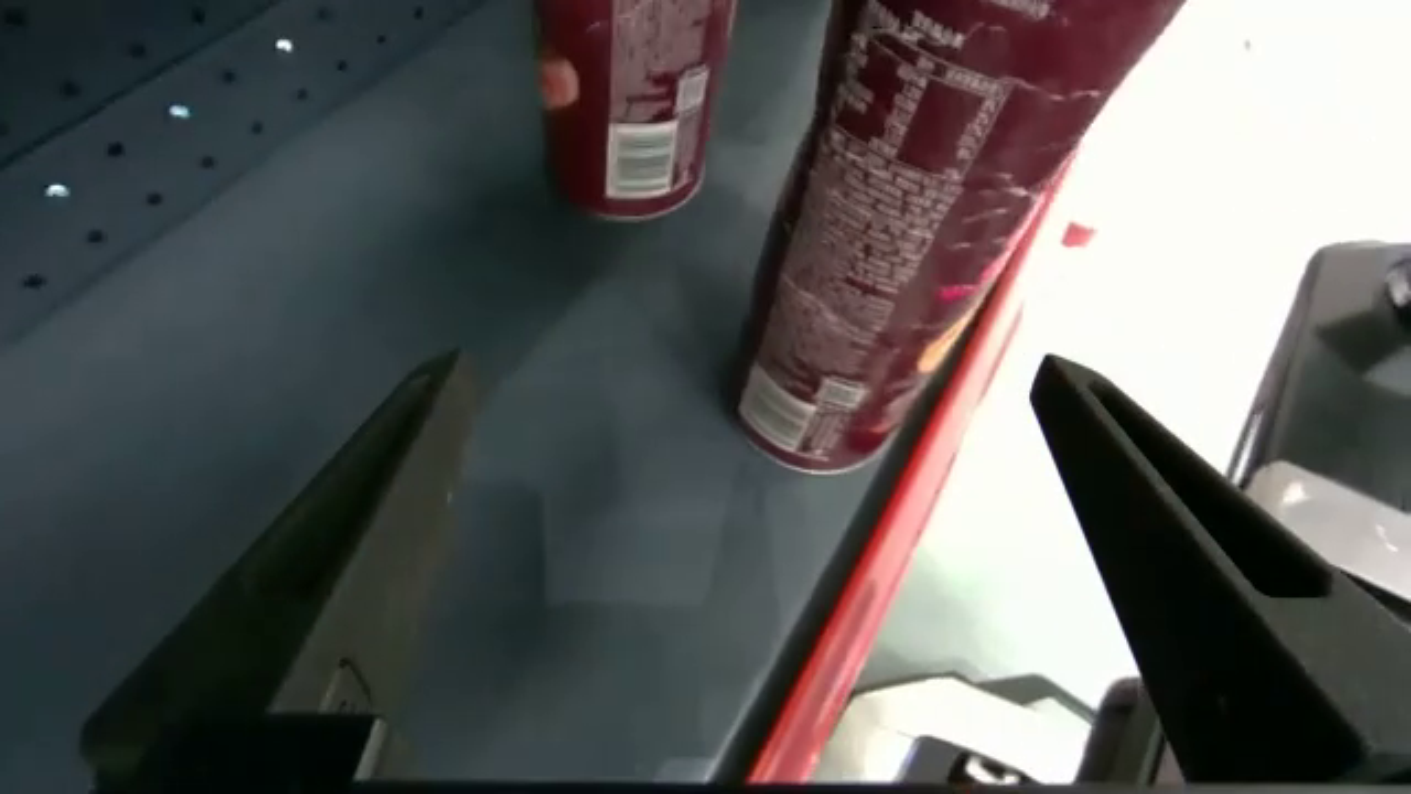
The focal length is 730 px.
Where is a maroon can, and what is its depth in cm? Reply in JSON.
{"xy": [966, 84], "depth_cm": 13.2}
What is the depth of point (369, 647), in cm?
8.5
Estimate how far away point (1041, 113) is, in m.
0.134
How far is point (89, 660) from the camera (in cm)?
21.2
